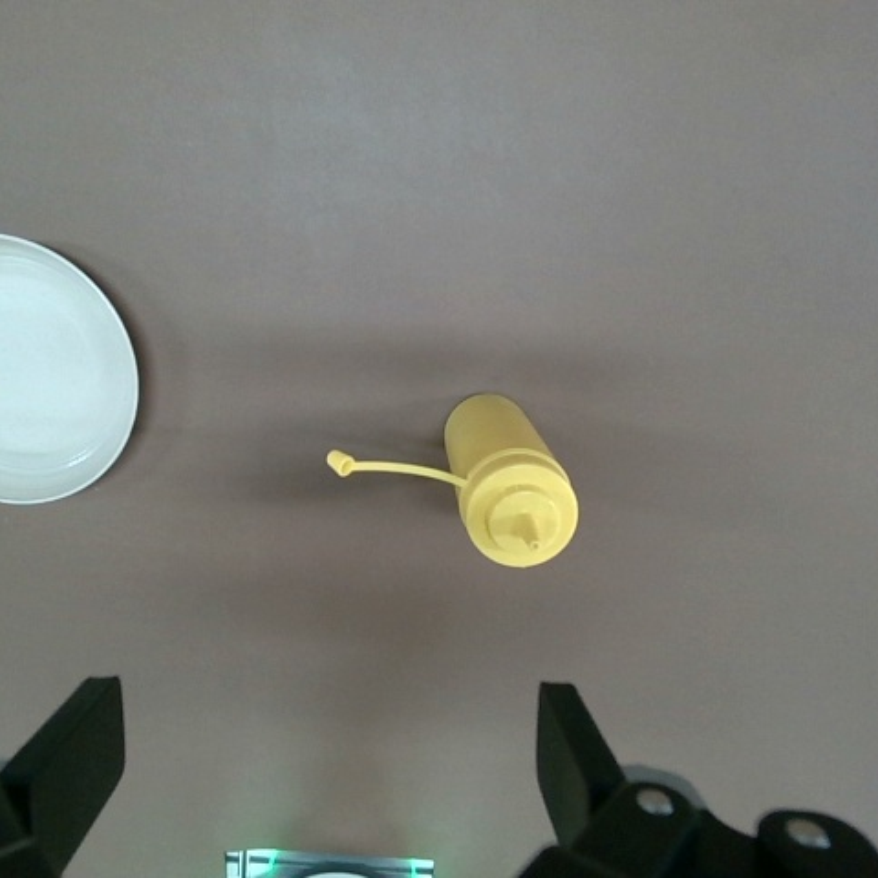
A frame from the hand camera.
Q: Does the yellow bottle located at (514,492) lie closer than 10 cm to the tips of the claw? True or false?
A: False
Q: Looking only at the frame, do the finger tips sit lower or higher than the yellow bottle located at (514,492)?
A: Lower
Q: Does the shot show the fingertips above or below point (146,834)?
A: Above
